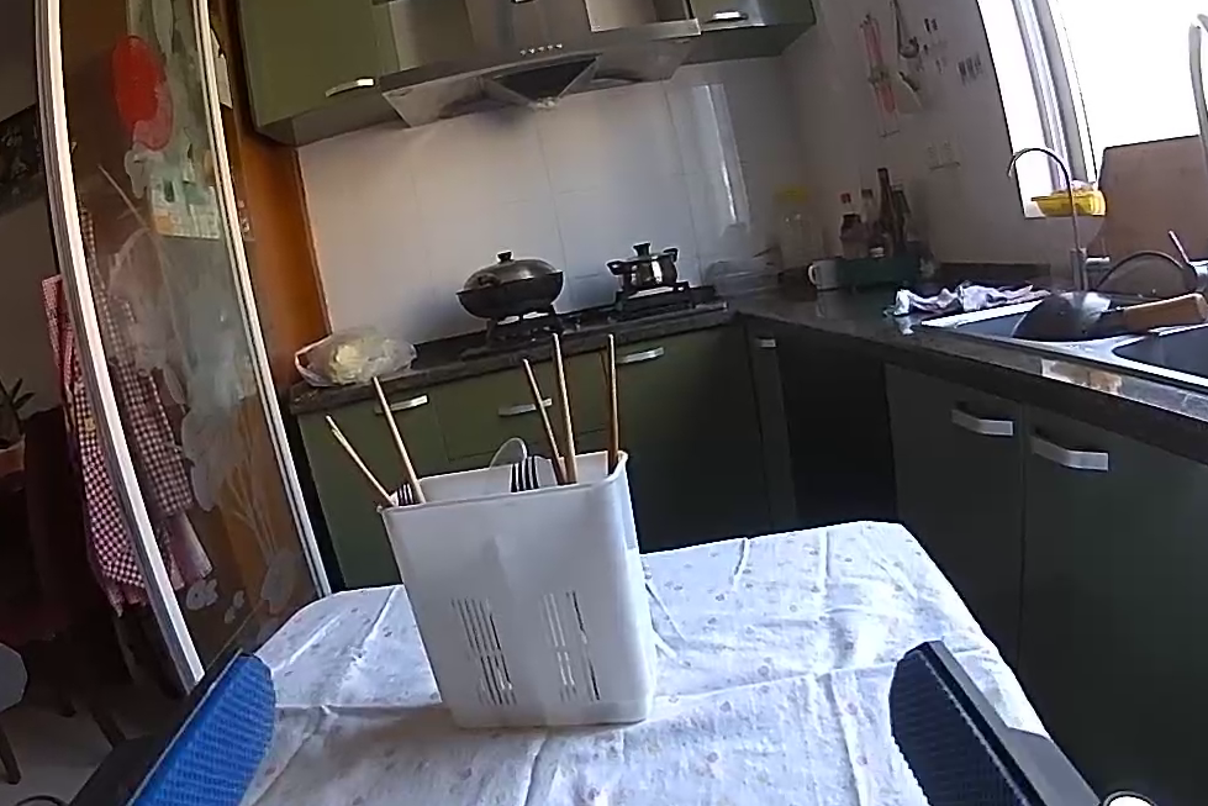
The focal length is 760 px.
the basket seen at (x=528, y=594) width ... 5.5 inches
